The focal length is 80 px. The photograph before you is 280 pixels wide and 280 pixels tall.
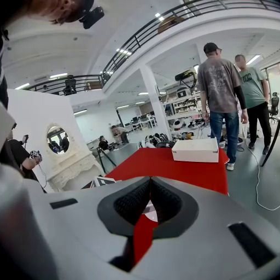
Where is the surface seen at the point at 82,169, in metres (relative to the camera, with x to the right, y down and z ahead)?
(-1.020, 0.513, 1.317)

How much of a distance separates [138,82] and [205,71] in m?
3.141

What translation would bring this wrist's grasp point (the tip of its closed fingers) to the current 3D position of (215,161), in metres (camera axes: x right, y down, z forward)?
(0.350, 0.060, 0.187)

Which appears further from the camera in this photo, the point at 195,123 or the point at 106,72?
the point at 106,72

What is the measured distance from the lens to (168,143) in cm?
188.7

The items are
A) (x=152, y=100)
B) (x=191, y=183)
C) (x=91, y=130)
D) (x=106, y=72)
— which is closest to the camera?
(x=191, y=183)

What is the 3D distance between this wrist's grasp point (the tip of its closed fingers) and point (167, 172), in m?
0.355

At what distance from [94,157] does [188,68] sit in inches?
180.24

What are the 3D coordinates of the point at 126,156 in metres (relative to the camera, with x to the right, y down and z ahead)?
(-0.461, 0.548, 2.816)

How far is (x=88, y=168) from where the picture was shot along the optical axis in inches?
54.99

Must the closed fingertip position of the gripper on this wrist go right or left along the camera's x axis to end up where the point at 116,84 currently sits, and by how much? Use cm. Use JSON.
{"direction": "left", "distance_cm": 94.0}

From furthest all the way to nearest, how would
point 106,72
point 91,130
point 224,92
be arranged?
point 91,130, point 106,72, point 224,92

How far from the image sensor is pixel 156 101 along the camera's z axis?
2017mm

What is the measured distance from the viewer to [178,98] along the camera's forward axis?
1.825 m

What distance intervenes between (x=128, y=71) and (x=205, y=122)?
2.613 metres

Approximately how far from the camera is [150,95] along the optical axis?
2.062 metres

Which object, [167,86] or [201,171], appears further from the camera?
[167,86]

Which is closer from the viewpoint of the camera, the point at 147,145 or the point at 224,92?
the point at 224,92

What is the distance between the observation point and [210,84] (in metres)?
0.640

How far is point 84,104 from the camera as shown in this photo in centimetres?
316.0

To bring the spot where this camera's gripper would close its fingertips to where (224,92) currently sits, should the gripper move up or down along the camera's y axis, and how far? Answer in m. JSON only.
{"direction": "up", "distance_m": 0.589}

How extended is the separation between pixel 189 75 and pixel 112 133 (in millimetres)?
4692

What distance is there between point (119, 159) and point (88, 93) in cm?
303.0

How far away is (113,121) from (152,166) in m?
5.023

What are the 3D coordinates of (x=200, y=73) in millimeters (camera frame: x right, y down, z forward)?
(724, -834, 689)

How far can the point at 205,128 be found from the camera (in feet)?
5.313

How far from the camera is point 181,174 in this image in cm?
35.4
